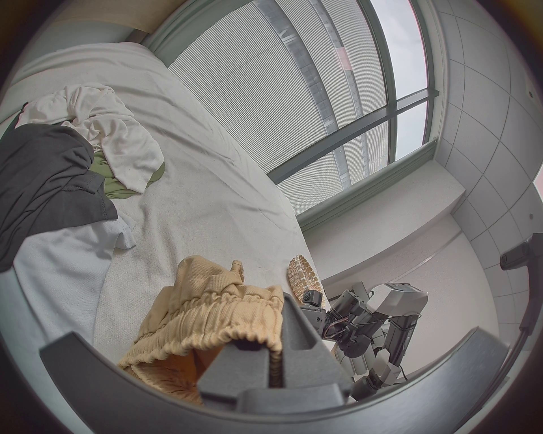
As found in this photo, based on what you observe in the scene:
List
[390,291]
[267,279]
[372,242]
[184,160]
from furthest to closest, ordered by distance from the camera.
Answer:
[372,242]
[267,279]
[184,160]
[390,291]

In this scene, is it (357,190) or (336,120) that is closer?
(336,120)

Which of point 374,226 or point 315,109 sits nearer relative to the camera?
point 315,109

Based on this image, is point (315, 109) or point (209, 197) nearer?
point (209, 197)

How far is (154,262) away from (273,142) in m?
1.361

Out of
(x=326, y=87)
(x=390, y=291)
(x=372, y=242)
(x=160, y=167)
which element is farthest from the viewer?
(x=372, y=242)

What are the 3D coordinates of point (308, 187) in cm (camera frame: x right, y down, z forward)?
(45.2, -36.8, 173.1)

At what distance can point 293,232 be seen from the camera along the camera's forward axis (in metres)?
1.170

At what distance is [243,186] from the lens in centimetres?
71.0

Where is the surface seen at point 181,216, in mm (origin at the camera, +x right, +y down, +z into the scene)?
(-204, -1, 305)

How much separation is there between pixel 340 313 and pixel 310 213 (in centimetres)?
175.3

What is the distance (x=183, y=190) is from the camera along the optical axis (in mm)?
345

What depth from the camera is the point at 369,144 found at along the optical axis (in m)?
1.439

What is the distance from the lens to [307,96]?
1015 mm

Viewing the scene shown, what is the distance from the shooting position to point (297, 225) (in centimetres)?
145.2

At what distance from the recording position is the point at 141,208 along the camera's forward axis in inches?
8.74

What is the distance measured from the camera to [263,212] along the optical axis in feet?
2.527

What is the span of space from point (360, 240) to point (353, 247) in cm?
15.3

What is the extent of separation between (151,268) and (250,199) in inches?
21.55

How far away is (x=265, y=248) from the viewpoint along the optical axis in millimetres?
588

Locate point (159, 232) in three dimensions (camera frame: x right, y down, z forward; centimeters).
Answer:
(-21.2, 3.0, 23.7)

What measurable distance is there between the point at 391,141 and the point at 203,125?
2.164 m

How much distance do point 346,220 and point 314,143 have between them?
126.1 centimetres
